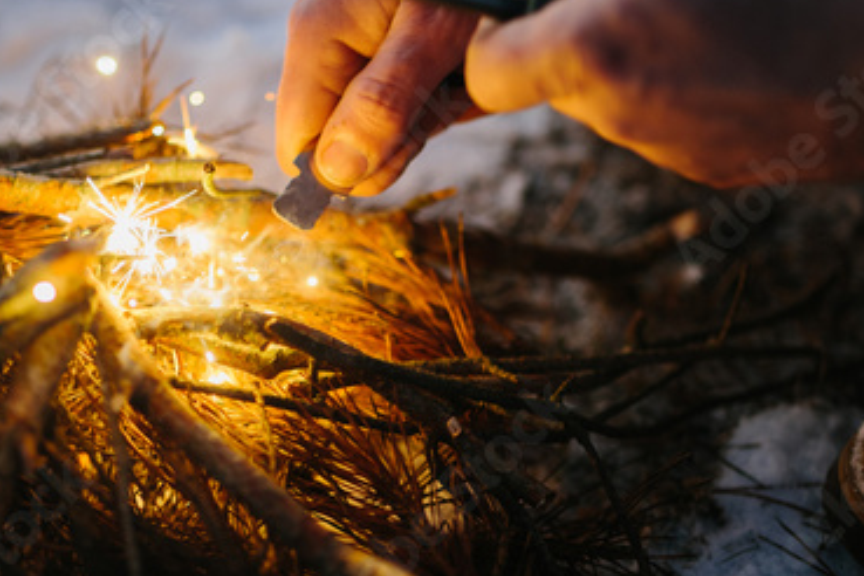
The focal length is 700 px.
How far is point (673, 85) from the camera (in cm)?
19.0
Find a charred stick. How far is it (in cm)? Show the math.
Position in the image: (399, 371)
Endpoints: (242, 312), (584, 422)
Size in pixels = √((584 - 242)² + (422 - 312)²) = 359 px
Actual size ≈ 12.5 cm
Distance from the camera = focal length × actual size / size in pixels = 700 × 12.5 / 359 = 24.4 cm
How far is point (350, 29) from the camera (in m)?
0.305
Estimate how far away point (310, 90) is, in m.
0.310
